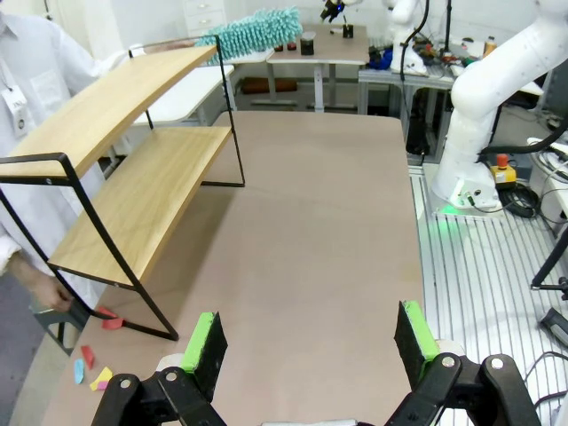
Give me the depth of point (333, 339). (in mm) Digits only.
478

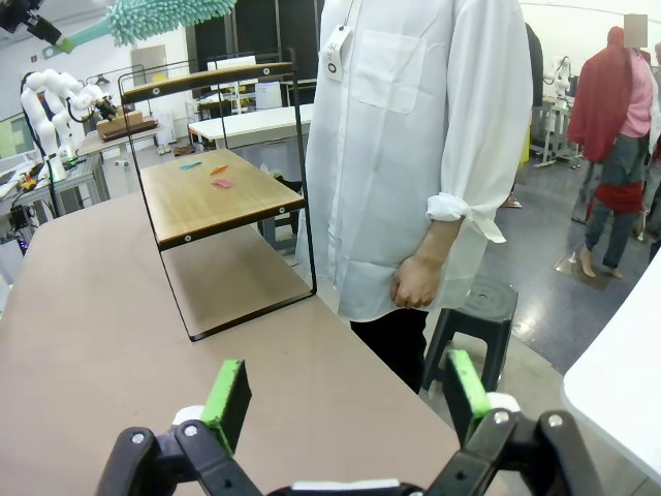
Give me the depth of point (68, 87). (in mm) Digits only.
1977

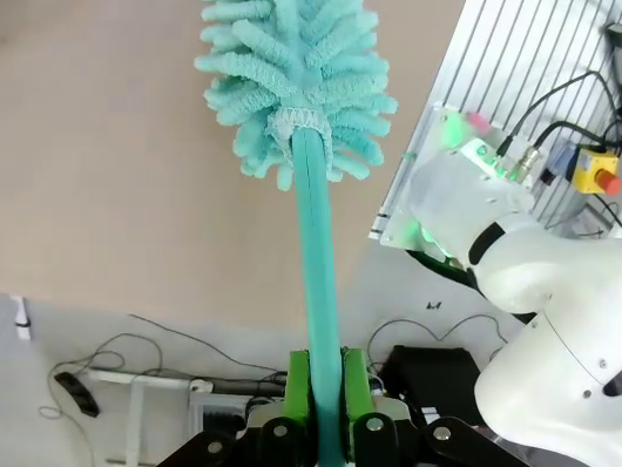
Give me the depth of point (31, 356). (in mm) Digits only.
1632

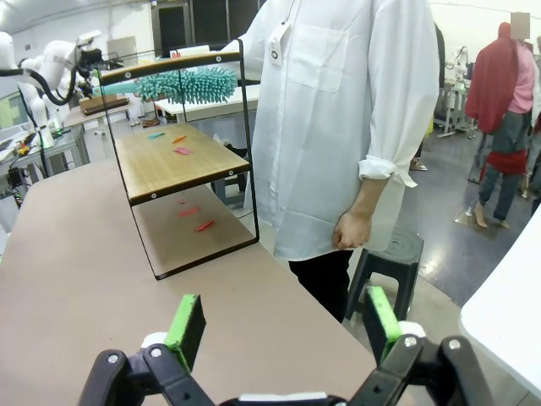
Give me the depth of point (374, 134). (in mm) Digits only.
568

